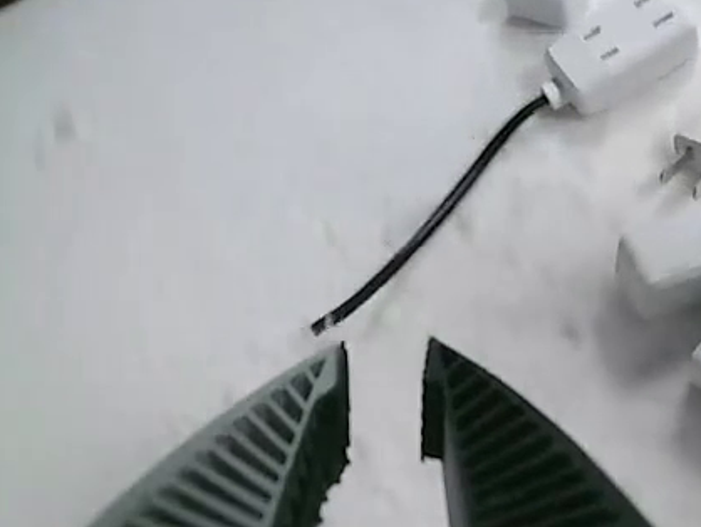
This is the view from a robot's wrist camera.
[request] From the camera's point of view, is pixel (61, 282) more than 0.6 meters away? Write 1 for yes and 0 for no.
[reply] 0
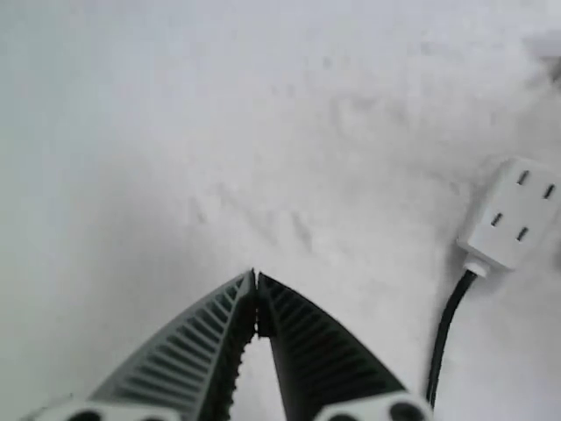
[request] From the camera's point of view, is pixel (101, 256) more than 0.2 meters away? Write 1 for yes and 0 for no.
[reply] 1
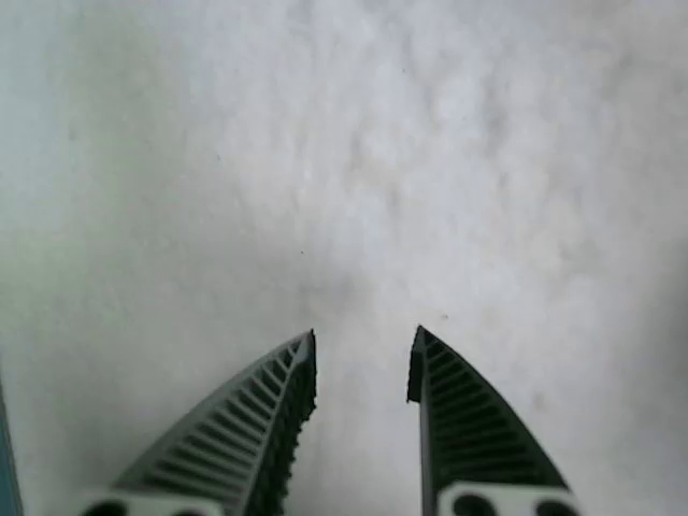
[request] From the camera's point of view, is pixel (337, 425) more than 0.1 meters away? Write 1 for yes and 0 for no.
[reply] 1
